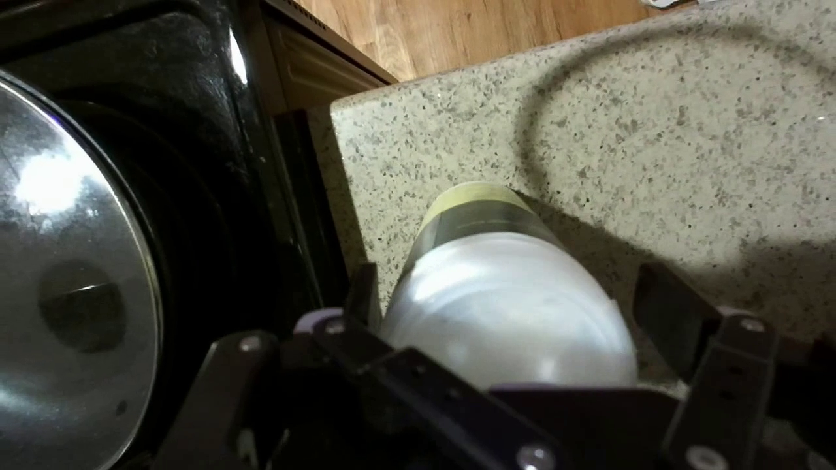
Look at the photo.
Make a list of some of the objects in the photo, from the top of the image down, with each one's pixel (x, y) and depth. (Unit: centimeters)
1. black stove: [198, 107], 30.7 cm
2. glass pot lid: [80, 318], 32.8 cm

